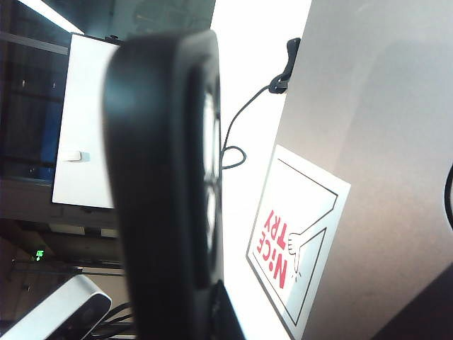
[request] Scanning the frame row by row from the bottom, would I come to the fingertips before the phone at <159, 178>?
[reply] Yes.
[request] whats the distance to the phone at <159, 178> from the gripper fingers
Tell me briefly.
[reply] The distance from the fingertips to the phone at <159, 178> is 5.1 centimeters.
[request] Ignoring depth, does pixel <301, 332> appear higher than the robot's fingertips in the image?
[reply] No.
